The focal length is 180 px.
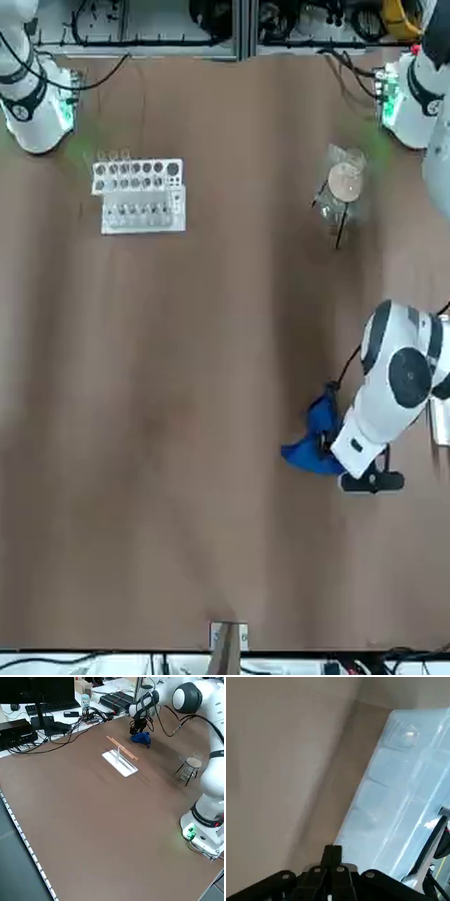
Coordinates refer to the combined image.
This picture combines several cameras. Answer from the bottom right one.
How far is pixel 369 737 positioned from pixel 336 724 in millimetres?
61

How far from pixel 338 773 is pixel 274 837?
0.438 ft

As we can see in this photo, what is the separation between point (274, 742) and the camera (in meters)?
0.217

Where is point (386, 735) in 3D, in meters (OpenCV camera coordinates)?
(0.075, -0.082, 0.273)

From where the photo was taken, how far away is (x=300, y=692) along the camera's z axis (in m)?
0.209

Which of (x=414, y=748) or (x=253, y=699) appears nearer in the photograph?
(x=253, y=699)

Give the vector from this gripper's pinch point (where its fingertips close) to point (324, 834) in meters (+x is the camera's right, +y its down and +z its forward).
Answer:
(-0.021, 0.023, 0.155)

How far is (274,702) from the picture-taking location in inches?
7.92

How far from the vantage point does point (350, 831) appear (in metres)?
0.297

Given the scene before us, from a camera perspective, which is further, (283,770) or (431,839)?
(431,839)

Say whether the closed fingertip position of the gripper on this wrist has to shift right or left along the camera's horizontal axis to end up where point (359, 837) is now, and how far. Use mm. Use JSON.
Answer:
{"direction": "right", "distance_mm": 36}

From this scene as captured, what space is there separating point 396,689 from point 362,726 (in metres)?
0.078

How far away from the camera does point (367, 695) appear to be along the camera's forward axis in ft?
0.818

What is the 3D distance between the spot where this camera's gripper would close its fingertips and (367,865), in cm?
11.4

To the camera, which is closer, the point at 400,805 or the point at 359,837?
the point at 400,805

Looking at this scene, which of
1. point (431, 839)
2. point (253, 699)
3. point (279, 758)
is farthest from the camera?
point (431, 839)

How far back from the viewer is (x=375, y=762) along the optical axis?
11.14 inches

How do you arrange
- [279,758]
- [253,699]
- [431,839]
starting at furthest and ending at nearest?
[431,839], [279,758], [253,699]

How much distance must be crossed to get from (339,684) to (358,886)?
0.748 ft

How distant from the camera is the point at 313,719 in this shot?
22.8 centimetres

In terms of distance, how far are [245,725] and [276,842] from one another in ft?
0.541

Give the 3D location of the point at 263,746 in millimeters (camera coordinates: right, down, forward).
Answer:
(-87, -49, 212)

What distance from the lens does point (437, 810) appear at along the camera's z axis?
11.06 inches

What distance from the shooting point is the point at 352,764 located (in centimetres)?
28.2

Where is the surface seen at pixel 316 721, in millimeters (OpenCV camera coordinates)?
(-27, -86, 231)

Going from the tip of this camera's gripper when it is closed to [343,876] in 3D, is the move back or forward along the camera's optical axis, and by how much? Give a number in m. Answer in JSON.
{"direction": "back", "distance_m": 0.053}

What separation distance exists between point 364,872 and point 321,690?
0.678 feet
